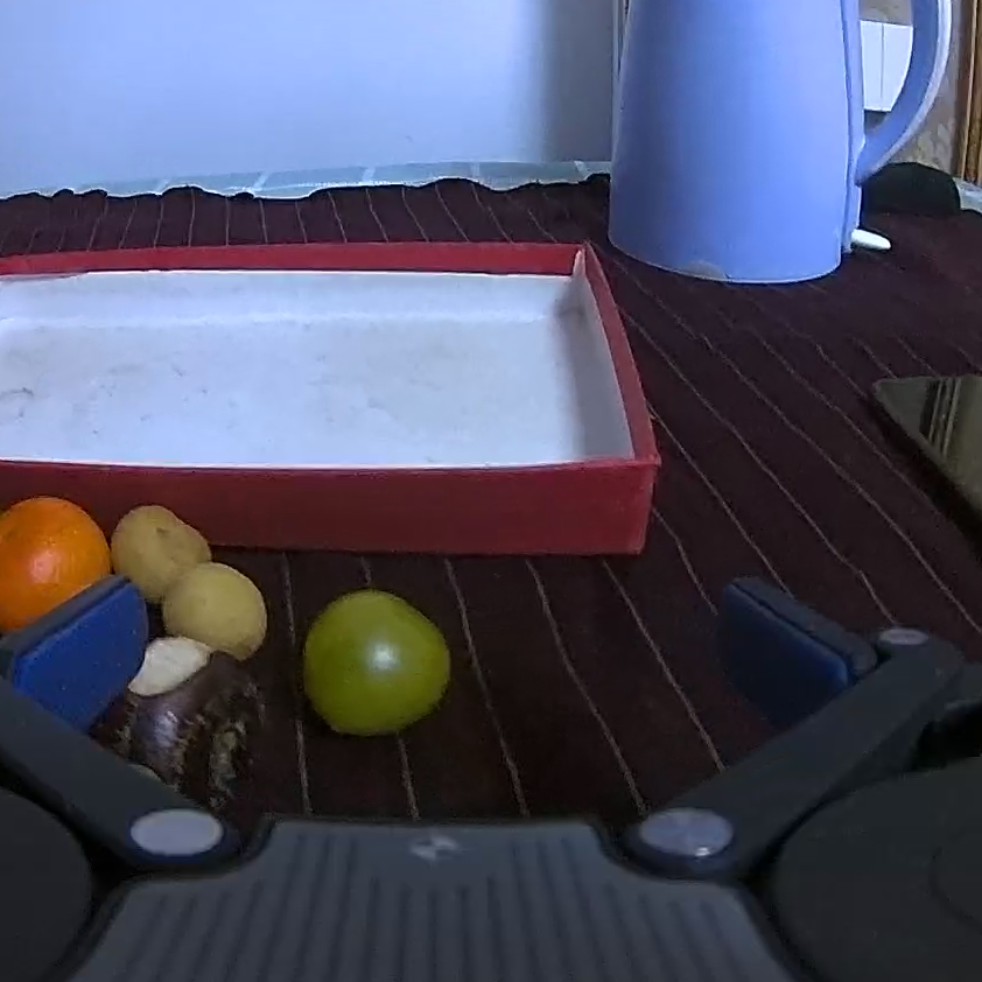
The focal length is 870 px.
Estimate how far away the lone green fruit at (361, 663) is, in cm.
20.0
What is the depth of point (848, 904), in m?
0.045
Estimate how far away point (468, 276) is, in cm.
40.7
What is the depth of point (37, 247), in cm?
55.8
